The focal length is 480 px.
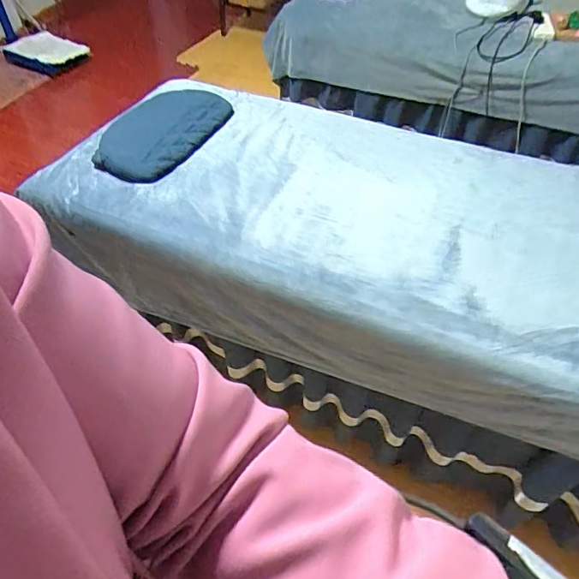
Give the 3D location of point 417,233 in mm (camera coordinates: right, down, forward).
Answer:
(277, -121, 1040)

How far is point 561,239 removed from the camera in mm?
1045

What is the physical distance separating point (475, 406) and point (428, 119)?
1.44m

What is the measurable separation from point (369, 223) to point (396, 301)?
229mm

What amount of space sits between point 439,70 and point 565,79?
430 millimetres

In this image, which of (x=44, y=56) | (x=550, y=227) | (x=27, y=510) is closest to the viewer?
(x=27, y=510)

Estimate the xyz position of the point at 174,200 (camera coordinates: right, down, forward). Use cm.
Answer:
(-25.9, -19.9, 108.2)

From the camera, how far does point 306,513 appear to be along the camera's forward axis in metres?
0.22

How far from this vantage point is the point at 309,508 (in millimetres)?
220

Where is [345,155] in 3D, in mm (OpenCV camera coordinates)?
(139, -332, 1190)

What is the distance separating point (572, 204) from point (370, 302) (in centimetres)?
59.0

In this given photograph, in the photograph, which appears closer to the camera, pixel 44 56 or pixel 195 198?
pixel 195 198

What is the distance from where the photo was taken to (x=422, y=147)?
48.13 inches

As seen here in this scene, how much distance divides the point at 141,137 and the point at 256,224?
39.1 centimetres

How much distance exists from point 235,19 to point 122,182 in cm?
167.9

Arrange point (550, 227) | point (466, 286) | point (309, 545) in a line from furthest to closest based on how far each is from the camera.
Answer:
point (550, 227) > point (466, 286) > point (309, 545)

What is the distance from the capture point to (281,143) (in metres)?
1.24

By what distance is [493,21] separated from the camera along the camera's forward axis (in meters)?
1.72

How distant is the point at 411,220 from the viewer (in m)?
1.07

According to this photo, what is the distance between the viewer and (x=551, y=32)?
1943mm

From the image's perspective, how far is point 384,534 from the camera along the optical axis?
21.1 centimetres

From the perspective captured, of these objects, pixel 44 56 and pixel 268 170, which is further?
pixel 44 56

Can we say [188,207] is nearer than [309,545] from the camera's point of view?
No
